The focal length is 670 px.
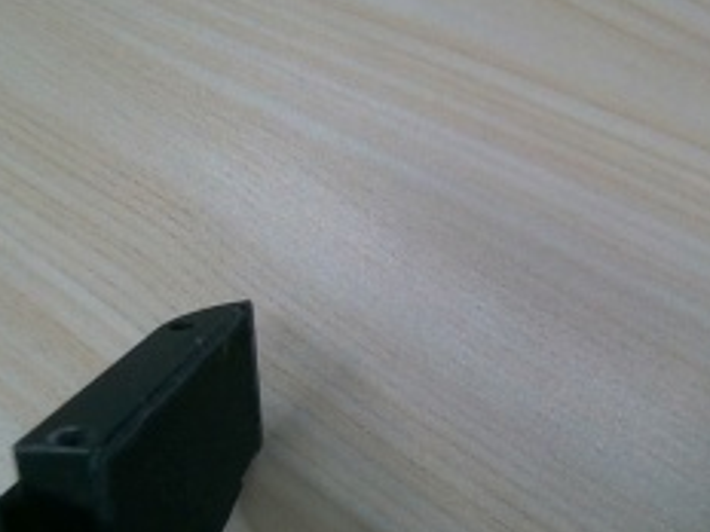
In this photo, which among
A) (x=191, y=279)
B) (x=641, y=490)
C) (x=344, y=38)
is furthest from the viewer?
(x=344, y=38)

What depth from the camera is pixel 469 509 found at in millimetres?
95

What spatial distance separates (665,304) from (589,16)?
0.236ft

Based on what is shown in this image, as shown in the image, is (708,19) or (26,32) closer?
(708,19)

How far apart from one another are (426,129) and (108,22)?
7.8 cm

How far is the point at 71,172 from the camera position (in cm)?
13.9

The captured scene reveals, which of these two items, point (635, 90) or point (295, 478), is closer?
point (295, 478)

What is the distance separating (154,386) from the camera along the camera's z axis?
6.6 centimetres

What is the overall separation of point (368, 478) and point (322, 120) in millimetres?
72

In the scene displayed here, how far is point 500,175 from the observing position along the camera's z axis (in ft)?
0.407

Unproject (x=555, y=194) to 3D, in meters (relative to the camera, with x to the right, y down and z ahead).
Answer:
(0.037, -0.013, 0.120)

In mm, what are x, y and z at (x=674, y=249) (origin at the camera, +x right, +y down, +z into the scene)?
(57, -3, 111)

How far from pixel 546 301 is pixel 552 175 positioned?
0.027 meters

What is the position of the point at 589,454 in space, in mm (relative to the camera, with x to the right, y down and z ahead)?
(36, 29, 96)

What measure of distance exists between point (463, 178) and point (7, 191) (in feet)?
0.283

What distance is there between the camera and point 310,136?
13.5 cm

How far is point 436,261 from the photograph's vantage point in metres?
0.117

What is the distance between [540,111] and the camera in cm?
13.1

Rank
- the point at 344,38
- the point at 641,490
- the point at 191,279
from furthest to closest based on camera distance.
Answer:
the point at 344,38, the point at 191,279, the point at 641,490

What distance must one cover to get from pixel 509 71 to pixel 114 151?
0.264ft

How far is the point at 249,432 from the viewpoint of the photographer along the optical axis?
0.097 m

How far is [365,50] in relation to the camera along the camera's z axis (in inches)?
5.72

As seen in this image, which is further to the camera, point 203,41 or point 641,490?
point 203,41
